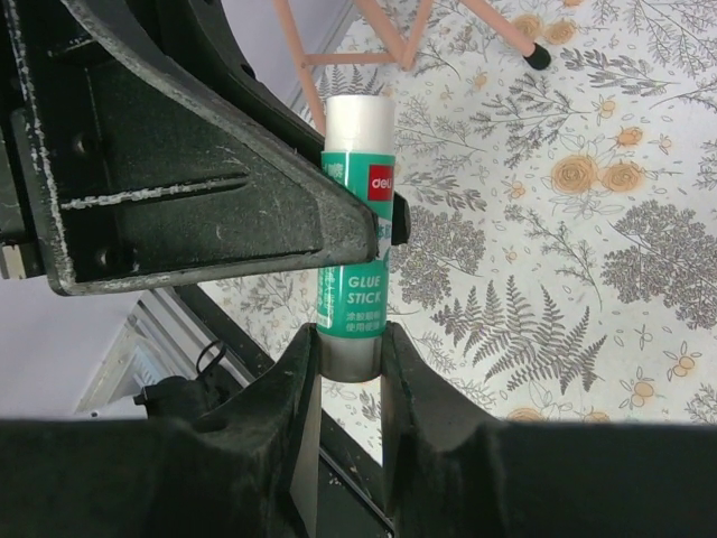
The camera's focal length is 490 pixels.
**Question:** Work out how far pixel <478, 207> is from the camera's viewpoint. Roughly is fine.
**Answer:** 49 cm

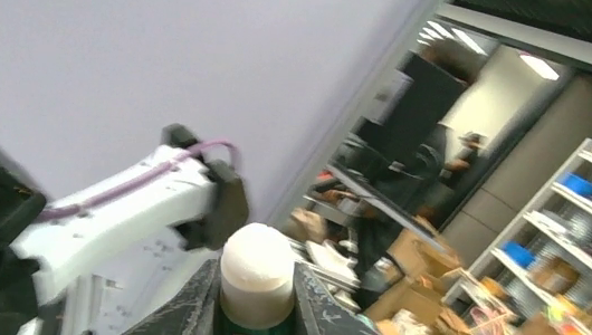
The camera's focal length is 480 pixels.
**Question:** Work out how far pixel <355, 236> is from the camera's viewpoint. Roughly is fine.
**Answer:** 180 cm

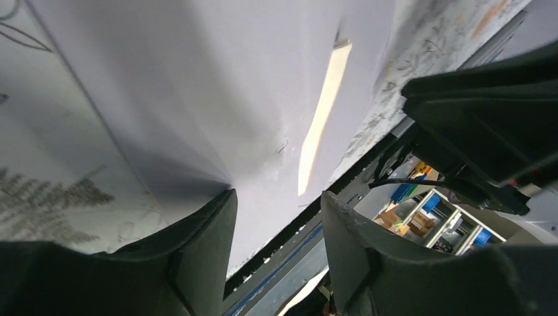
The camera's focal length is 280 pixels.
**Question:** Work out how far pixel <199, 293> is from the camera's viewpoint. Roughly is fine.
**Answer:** 8 cm

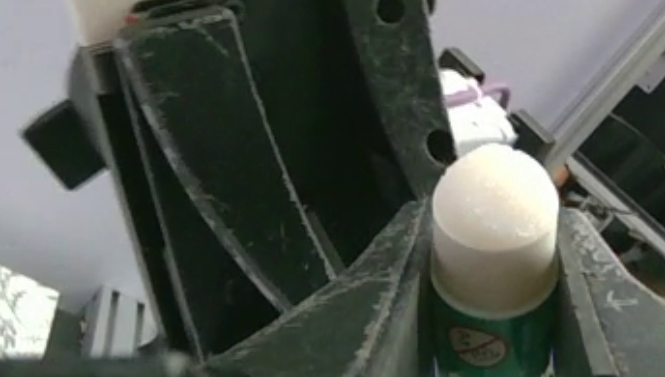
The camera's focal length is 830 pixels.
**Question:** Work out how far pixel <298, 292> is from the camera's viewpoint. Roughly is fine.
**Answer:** 17 cm

